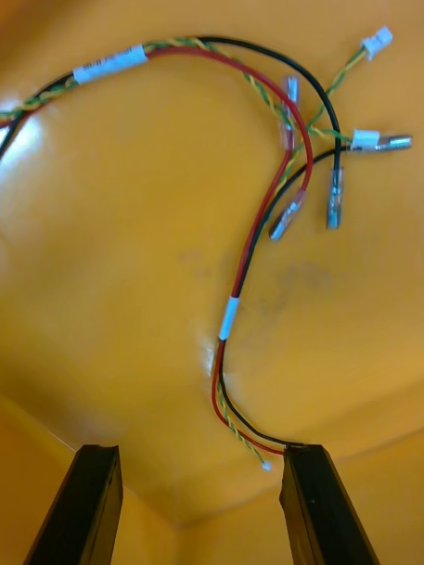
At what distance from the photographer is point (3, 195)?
0.448ft

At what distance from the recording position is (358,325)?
6.86 inches

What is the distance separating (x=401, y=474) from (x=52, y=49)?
25.6 cm

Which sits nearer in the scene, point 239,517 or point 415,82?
point 415,82

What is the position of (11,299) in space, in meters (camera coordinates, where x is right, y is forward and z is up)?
(-0.088, 0.159, -0.007)

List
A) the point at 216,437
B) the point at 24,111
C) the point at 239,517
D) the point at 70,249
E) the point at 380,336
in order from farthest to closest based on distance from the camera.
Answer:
1. the point at 239,517
2. the point at 216,437
3. the point at 380,336
4. the point at 70,249
5. the point at 24,111

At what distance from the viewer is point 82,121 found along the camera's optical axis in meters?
0.125

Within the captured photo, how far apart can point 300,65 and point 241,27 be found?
0.022 meters

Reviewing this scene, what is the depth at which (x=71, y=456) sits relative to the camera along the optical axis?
20.9cm

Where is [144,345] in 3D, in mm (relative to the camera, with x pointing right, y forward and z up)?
(-32, 174, -30)

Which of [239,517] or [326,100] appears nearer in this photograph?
[326,100]

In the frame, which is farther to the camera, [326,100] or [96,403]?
[96,403]

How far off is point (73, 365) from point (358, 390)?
148 mm

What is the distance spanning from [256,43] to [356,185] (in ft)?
0.204

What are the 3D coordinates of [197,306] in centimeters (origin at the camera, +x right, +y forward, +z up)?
(-0.7, 16.5, -1.1)

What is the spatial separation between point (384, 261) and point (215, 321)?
78 millimetres

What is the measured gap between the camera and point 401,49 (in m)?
0.119

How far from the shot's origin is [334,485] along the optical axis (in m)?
0.088

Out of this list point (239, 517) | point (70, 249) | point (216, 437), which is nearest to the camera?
point (70, 249)

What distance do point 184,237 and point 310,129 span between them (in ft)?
0.202

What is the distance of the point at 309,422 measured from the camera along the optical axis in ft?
0.677

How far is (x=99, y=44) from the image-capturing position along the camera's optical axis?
115 mm

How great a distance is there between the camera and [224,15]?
112 mm
